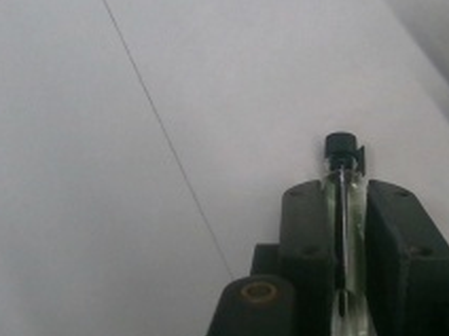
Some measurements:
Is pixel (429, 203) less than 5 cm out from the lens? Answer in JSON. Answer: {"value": false}
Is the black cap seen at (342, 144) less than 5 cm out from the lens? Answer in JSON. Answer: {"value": false}
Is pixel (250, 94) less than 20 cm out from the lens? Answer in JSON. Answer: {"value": true}
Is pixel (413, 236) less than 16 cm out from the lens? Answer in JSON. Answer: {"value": true}
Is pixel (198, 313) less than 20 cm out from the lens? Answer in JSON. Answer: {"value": true}
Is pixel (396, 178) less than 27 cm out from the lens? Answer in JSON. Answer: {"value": true}
